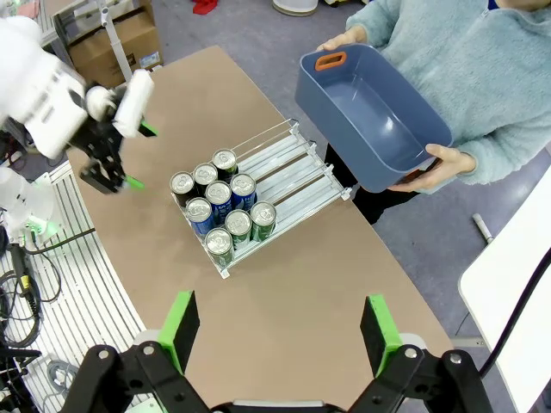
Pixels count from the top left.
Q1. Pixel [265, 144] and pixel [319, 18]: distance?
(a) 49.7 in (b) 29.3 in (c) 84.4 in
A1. (c)

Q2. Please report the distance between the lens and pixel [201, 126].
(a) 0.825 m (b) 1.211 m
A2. (a)

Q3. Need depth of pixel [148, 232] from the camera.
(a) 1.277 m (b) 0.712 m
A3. (b)

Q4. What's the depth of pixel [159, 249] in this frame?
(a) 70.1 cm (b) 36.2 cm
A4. (a)

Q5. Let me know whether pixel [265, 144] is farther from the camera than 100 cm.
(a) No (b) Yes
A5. (a)

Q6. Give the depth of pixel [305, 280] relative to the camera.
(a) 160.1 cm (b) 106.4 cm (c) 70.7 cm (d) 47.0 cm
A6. (c)

